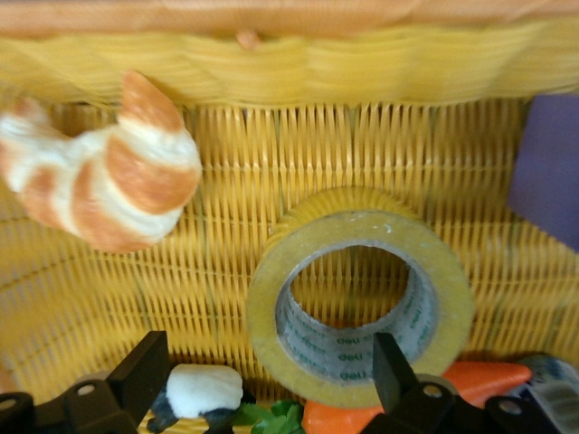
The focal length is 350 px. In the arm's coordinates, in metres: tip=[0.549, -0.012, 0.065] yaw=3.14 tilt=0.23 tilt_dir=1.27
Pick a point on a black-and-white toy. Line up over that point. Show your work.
Black-and-white toy: pixel (201, 391)
Spot straight below the gripper: (274, 332)
Offset right in the image ≈ -0.052 m
Offset up in the image ≈ -0.061 m
Image right, in the arm's axes = (cos(yaw), sin(yaw)) = (cos(3.14), sin(3.14)) = (-1.000, 0.002)
Image up, in the arm's axes = (-sin(yaw), cos(yaw)) = (-0.002, -1.000)
Move = offset right × image right + offset up × image up = -0.052 × (-1.000, 0.002) + (-0.061) × (-0.002, -1.000) = (0.052, 0.061) m
Target = tip + move = (0.549, -0.012) + (0.052, 0.061) = (0.601, 0.049) m
Length of the move = √(0.052² + 0.061²) = 0.080 m
Lined up to begin with (within 0.02 m)? 0.080 ≥ 0.02, so no
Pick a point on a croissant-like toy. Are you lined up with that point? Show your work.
Croissant-like toy: pixel (109, 177)
Spot straight below the gripper: (274, 332)
Offset right in the image ≈ -0.072 m
Offset up in the image ≈ 0.081 m
Image right, in the arm's axes = (cos(yaw), sin(yaw)) = (cos(3.14), sin(3.14)) = (-1.000, 0.002)
Image up, in the arm's axes = (-sin(yaw), cos(yaw)) = (-0.002, -1.000)
Move = offset right × image right + offset up × image up = -0.072 × (-1.000, 0.002) + 0.081 × (-0.002, -1.000) = (0.072, -0.081) m
Target = tip + move = (0.549, -0.012) + (0.072, -0.081) = (0.621, -0.093) m
Length of the move = √(0.072² + (-0.081)²) = 0.108 m
Lined up (within 0.02 m)? 0.108 ≥ 0.02, so no
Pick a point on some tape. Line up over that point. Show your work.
Tape: pixel (357, 295)
Spot straight below the gripper: (274, 332)
Offset right in the image ≈ 0.048 m
Offset up in the image ≈ -0.006 m (as if seen from straight overhead; perspective puts the point's pixel above the landing spot)
Image right, in the arm's axes = (cos(yaw), sin(yaw)) = (cos(3.14), sin(3.14)) = (-1.000, 0.002)
Image up, in the arm's axes = (-sin(yaw), cos(yaw)) = (-0.002, -1.000)
Move = offset right × image right + offset up × image up = 0.048 × (-1.000, 0.002) + (-0.006) × (-0.002, -1.000) = (-0.048, 0.006) m
Target = tip + move = (0.549, -0.012) + (-0.048, 0.006) = (0.501, -0.006) m
Length of the move = √((-0.048)² + 0.006²) = 0.048 m
Lined up to begin with (within 0.02 m)? 0.048 ≥ 0.02, so no
